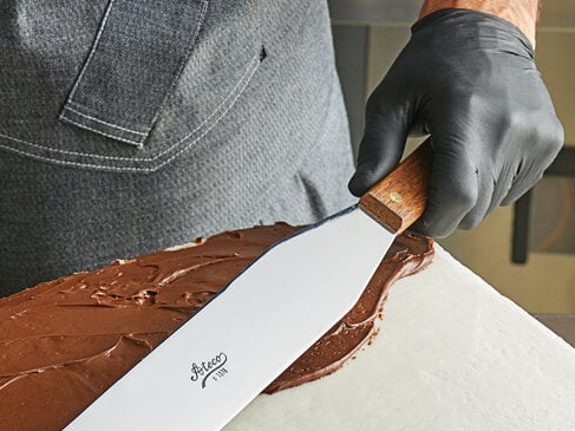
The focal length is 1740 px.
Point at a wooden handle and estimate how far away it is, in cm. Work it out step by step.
Location: (402, 191)
Edges: (379, 223), (431, 148)
Apparent span = √((431 − 379)² + (223 − 148)²) = 91 px
Actual span ≈ 4.2 cm
Distance = focal length × actual span / apparent span = 1740 × 4.2 / 91 = 80.3 cm
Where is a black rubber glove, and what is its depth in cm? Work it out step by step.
Location: (462, 116)
Edges: (445, 234), (476, 12)
Apparent span = √((476 − 445)² + (234 − 12)²) = 224 px
Actual span ≈ 10.9 cm
Distance = focal length × actual span / apparent span = 1740 × 10.9 / 224 = 84.7 cm
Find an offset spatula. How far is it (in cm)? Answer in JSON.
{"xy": [197, 379], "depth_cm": 71.9}
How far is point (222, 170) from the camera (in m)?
0.968
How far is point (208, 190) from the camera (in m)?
0.967
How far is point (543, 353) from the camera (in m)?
0.781
